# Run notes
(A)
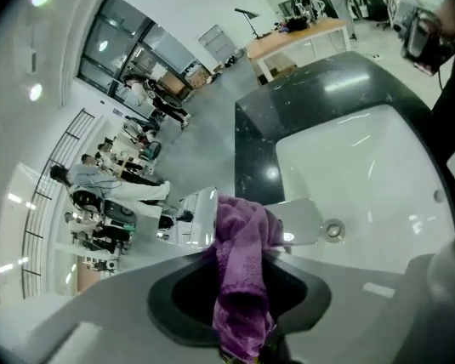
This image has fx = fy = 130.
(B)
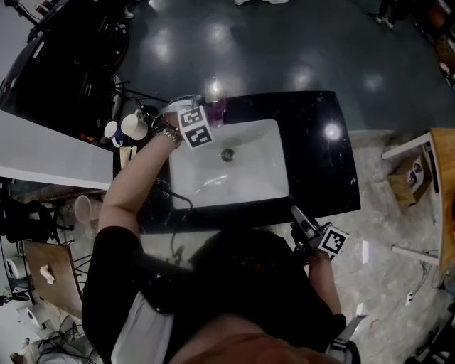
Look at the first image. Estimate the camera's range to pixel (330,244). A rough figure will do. 15 centimeters
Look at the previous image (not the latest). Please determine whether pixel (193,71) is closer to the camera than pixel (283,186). No
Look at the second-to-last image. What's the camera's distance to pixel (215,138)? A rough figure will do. 176 centimeters
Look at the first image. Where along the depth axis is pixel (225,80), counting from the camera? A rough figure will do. 250 centimeters
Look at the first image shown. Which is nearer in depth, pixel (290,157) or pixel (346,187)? Pixel (346,187)
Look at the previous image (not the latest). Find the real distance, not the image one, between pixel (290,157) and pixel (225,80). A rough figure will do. 317 centimeters
